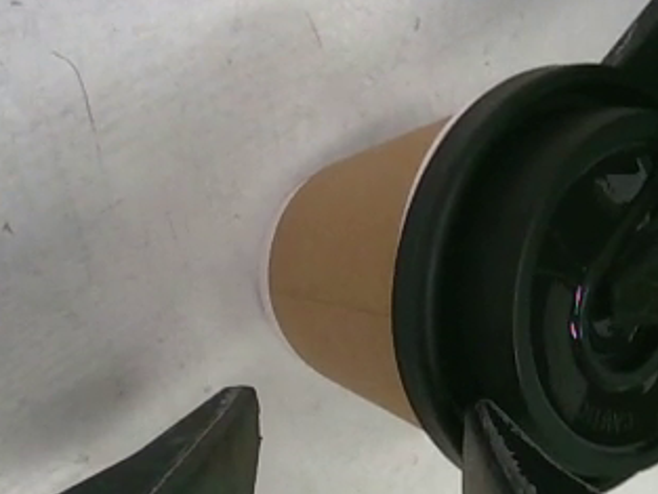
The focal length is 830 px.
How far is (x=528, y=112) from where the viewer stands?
0.15 m

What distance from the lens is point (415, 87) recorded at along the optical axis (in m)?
0.26

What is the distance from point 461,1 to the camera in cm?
26.5

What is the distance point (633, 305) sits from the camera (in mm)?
147

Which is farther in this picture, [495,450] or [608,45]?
[608,45]

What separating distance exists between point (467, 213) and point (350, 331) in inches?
1.59

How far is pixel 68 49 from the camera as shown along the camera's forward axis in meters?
0.21

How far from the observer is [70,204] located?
0.21 meters

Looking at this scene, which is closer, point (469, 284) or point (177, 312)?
point (469, 284)

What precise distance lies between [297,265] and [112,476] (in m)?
0.11

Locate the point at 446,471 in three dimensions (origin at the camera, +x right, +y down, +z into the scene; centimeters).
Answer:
(3.9, 7.5, 26.7)

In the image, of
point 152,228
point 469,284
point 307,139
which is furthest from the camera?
point 307,139

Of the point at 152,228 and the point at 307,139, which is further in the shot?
the point at 307,139

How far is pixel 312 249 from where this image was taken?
7.72 inches

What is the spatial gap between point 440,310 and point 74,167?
10.7 cm

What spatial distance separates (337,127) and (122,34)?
0.06m

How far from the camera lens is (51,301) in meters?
0.21

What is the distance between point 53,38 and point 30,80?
1.2 centimetres

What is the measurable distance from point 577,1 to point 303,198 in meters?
0.14

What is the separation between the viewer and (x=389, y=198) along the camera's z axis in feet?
0.54

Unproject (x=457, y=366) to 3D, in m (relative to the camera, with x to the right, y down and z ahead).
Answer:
(0.023, 0.022, 0.147)

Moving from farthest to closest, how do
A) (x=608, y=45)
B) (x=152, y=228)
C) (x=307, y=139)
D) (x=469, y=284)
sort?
(x=608, y=45) > (x=307, y=139) > (x=152, y=228) > (x=469, y=284)

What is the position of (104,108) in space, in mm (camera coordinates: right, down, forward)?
(-55, -34, 211)
